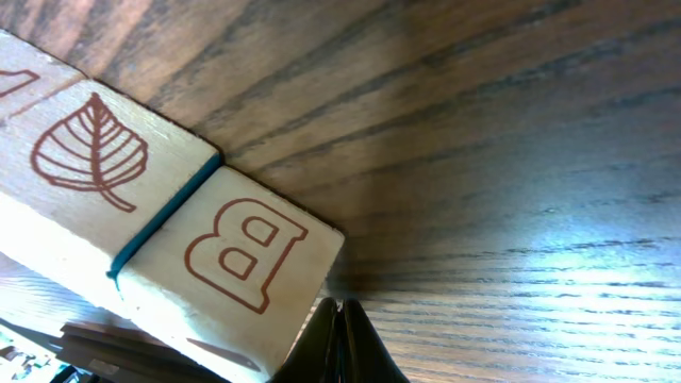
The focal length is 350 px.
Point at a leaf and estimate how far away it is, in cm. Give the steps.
Position in the image: (88, 154)
Edge pixels: (71, 188), (130, 130)
Span in the image = sqrt((130 - 71)^2 + (188 - 130)^2) = 83 px
Actual span: about 1.5 cm
Depth = focal length * actual span / span in the image = 350 * 1.5 / 83 = 6.3 cm
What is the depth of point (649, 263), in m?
0.053
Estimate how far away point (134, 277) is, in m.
0.064
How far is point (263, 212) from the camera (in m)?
0.075
